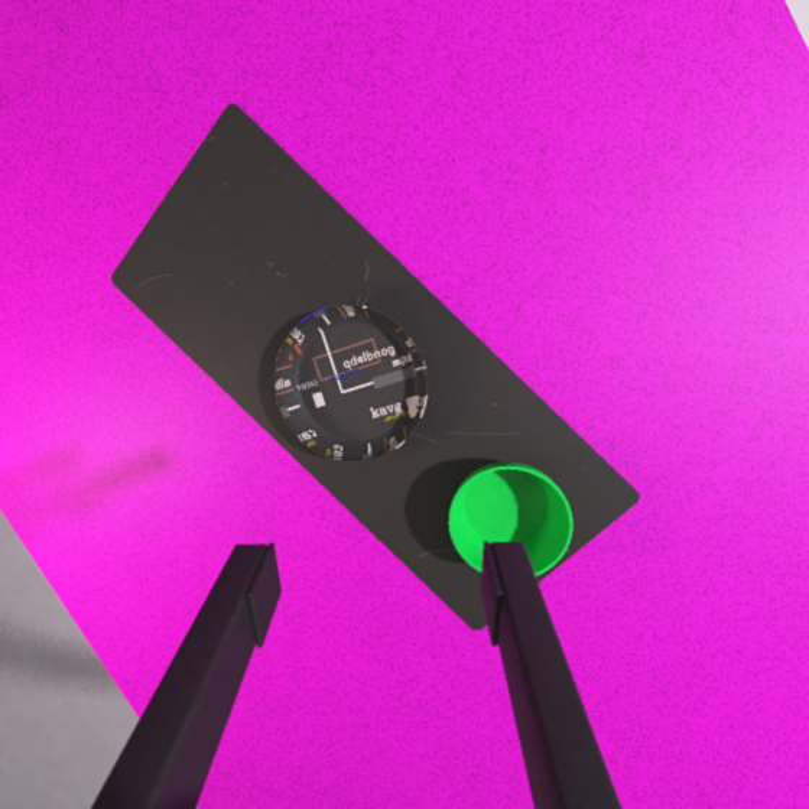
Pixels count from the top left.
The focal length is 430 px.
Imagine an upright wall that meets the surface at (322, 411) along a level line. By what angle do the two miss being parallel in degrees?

90

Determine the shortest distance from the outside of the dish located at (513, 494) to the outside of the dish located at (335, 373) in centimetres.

6.3

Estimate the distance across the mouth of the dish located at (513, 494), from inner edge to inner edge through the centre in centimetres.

9.9

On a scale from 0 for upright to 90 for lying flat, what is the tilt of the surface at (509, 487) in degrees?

90

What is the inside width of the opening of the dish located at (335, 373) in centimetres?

14.2

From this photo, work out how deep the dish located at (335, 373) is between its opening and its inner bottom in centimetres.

2.2

